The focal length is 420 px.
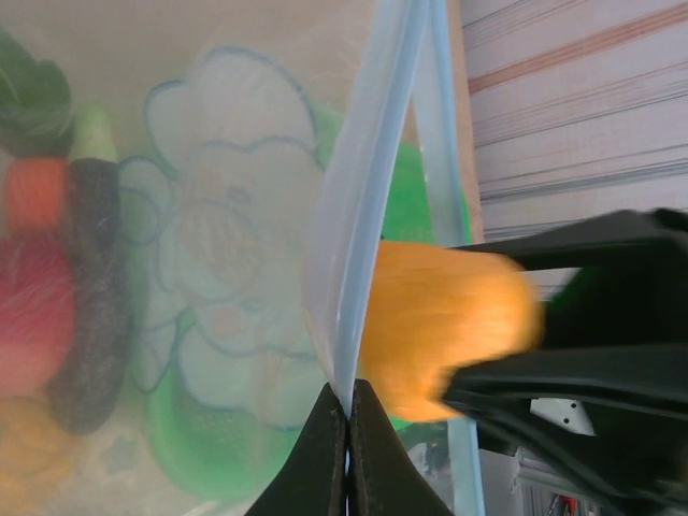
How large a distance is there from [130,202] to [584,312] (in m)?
0.291

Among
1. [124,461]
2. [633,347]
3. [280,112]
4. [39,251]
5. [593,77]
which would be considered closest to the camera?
[633,347]

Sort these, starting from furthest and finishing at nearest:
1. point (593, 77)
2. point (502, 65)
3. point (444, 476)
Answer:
point (502, 65)
point (593, 77)
point (444, 476)

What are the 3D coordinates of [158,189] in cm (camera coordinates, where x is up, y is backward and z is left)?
(5.0, -32.1, 13.9)

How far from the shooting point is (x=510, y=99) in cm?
78.4

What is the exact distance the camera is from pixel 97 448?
0.912 feet

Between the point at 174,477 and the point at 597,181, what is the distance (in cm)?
74.6

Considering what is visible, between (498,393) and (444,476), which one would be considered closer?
(498,393)

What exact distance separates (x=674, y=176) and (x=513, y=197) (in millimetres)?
244

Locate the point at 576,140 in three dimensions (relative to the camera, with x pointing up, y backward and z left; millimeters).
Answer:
(199, -719, -410)

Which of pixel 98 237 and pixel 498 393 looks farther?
pixel 98 237

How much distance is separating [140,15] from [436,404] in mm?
354

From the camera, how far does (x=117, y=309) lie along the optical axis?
0.292 metres

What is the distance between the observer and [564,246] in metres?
0.138

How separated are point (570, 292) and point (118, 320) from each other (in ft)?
0.917

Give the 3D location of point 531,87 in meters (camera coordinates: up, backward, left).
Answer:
(0.305, -0.756, -0.349)

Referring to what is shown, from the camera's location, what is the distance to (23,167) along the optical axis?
257 millimetres

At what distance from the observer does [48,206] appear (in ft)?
0.870

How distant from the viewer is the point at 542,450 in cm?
12.7

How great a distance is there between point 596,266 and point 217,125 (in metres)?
0.317

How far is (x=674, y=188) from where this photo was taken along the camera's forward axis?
2.100 feet

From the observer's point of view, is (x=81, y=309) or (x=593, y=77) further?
(x=593, y=77)

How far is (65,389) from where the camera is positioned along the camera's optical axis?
0.267m
